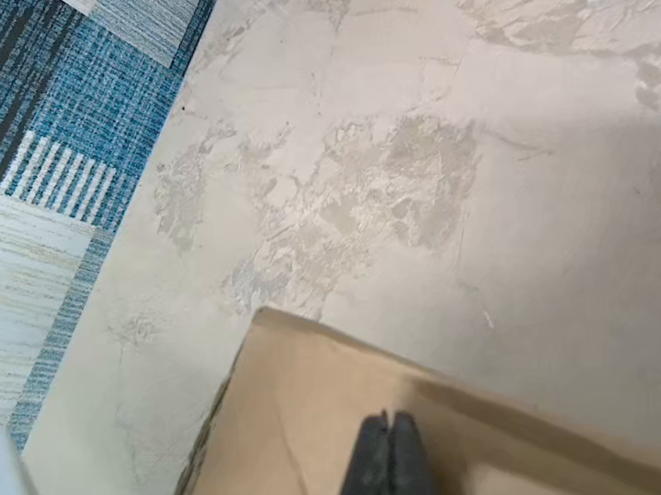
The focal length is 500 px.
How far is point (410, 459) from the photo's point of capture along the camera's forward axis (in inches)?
3.36

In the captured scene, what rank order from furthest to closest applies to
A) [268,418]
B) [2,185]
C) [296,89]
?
1. [2,185]
2. [296,89]
3. [268,418]

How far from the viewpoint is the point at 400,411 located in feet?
0.336

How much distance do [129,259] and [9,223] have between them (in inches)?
6.23

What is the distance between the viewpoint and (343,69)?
39.9cm

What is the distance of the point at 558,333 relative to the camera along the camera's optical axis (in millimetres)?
233

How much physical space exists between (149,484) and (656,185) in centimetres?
38.6

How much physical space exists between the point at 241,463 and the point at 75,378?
1.550ft

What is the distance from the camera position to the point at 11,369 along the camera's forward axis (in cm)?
62.7

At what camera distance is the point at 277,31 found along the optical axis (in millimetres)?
490

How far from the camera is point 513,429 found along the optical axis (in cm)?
8.9

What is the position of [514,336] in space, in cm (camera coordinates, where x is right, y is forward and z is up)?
(9.1, 24.8, -4.0)

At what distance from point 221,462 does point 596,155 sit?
0.213 meters

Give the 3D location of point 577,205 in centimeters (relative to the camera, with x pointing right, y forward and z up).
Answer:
(12.4, 24.1, 2.0)

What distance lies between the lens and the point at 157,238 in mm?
523

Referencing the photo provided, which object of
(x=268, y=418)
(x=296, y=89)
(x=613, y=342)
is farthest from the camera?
(x=296, y=89)

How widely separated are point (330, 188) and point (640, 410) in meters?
0.231

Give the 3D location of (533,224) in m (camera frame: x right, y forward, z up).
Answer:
(0.106, 0.254, 0.012)

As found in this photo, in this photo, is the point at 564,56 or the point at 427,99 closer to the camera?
the point at 564,56

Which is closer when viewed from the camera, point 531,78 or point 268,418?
point 268,418

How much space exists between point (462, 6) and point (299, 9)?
7.94 inches

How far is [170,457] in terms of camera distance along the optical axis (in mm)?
406

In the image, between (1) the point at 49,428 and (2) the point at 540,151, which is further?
(1) the point at 49,428
